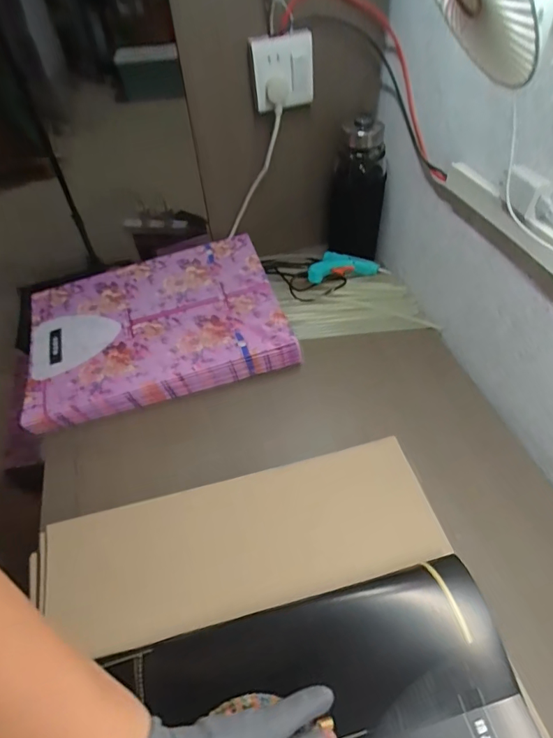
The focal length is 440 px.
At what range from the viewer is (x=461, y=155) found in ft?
1.84

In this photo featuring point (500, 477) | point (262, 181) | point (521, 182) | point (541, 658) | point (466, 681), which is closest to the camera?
point (466, 681)

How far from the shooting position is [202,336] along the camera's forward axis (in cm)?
66.3

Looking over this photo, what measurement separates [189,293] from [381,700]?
0.59m

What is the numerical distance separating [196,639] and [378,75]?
781 mm

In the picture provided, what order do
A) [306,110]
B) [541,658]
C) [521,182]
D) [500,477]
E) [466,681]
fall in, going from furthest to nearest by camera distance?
[306,110]
[500,477]
[541,658]
[521,182]
[466,681]

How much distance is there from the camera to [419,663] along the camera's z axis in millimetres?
355

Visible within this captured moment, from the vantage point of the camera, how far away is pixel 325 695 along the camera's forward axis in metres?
0.32

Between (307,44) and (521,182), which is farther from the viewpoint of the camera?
(307,44)

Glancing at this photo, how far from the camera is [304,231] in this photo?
0.89 m

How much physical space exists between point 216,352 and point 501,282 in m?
0.38

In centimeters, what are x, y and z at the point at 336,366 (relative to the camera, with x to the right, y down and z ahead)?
(9.5, -0.4, 69.4)

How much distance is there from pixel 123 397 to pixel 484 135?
1.848 feet

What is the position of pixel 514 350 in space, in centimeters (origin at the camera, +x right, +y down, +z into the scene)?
(30.7, -2.4, 56.8)

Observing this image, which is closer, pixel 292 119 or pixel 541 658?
pixel 541 658

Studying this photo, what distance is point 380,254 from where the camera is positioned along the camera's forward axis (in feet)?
2.80

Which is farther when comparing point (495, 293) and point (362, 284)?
point (362, 284)

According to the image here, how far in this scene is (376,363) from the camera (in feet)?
2.28

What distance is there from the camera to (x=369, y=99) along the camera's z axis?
70.0cm

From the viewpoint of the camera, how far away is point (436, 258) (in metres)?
0.68

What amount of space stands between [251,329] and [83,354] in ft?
0.86

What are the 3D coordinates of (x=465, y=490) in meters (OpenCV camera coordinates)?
(0.266, 0.171, 0.621)

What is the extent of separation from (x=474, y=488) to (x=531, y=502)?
0.07m
